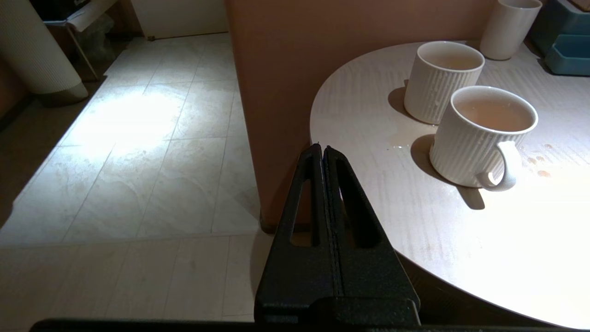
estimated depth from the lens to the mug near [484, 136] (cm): 31.9
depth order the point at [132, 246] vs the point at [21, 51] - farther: point at [21, 51]
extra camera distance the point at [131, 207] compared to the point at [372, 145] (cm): 99.2
